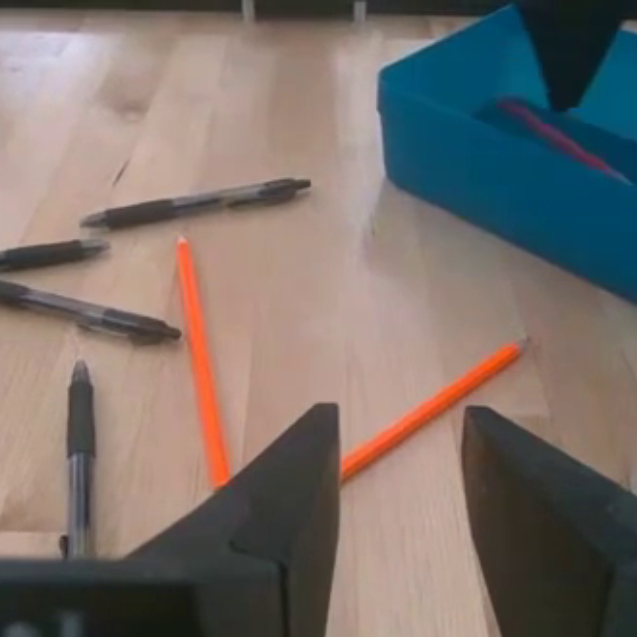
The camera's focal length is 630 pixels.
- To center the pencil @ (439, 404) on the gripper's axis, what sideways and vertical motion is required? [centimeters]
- Move 3.5 centimeters to the right and 7.2 centimeters down.
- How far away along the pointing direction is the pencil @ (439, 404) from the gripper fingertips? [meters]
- 0.166 meters along the approach axis.
